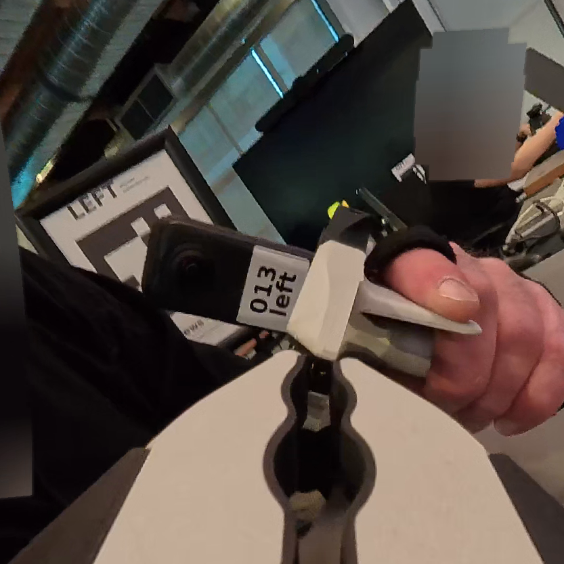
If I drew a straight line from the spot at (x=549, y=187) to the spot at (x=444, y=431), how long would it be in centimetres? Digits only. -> 182
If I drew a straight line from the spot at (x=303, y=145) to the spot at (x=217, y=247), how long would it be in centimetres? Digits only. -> 409
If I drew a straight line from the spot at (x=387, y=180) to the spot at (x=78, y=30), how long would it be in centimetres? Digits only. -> 215
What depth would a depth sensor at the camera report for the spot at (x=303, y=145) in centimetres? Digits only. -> 425
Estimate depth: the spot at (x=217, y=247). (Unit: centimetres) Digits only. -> 27
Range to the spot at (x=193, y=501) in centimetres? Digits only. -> 8
